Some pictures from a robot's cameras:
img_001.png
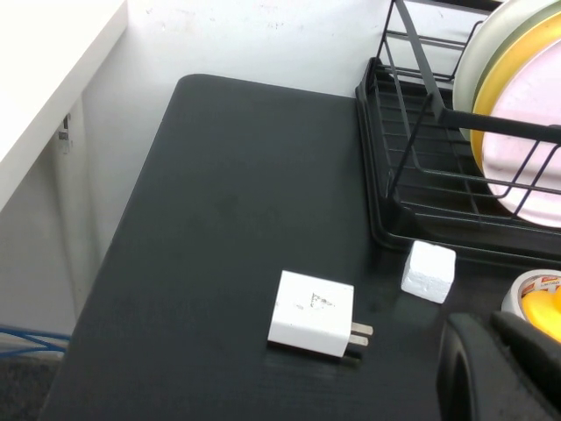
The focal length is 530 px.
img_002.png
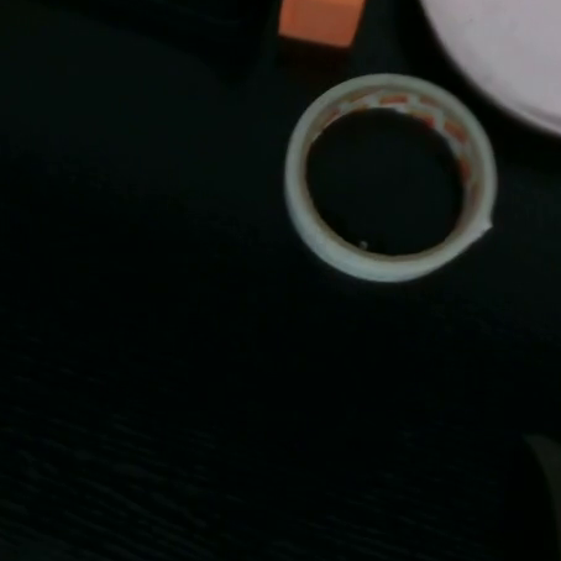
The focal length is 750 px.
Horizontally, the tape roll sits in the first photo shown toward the right.
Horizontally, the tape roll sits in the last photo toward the right.
